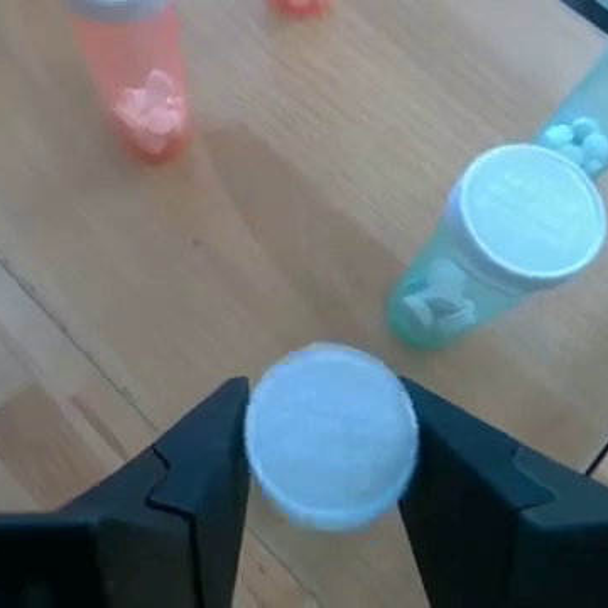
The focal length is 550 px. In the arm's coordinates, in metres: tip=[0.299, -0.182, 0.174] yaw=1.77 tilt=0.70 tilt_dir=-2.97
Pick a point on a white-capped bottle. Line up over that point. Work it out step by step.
White-capped bottle: at (331, 429)
Going straight down, the gripper lands at: (326, 398)
Offset right in the picture ≈ -0.003 m
Offset up in the picture ≈ -0.010 m
Picture right, in the arm's axes = (cos(yaw), sin(yaw)) = (cos(1.77), sin(1.77)) = (-0.198, 0.980)
Picture up, in the arm's axes = (-sin(yaw), cos(yaw)) = (-0.980, -0.198)
Move = offset right · picture right + offset up · picture up = -0.003 · (-0.198, 0.980) + (-0.010) · (-0.980, -0.198) = (0.010, -0.001) m
New position = tip + move = (0.299, -0.182) + (0.010, -0.001) = (0.309, -0.183) m
Distance to move = √(0.010² + (-0.001)²) = 0.010 m
Lined up before the move (within 0.02 m)? 0.010 < 0.02, so yes
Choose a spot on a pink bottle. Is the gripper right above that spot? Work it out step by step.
Pink bottle: at (132, 76)
Going straight down, the gripper lands at: (326, 398)
Offset right in the picture ≈ -0.047 m
Offset up in the picture ≈ 0.081 m
Picture right, in the arm's axes = (cos(yaw), sin(yaw)) = (cos(1.77), sin(1.77)) = (-0.198, 0.980)
Picture up, in the arm's axes = (-sin(yaw), cos(yaw)) = (-0.980, -0.198)
Move = offset right · picture right + offset up · picture up = -0.047 · (-0.198, 0.980) + 0.081 · (-0.980, -0.198) = (-0.070, -0.062) m
New position = tip + move = (0.299, -0.182) + (-0.070, -0.062) = (0.229, -0.244) m
Distance to move = √((-0.070)² + (-0.062)²) = 0.094 m
Lined up (within 0.02 m)? 0.094 ≥ 0.02, so no
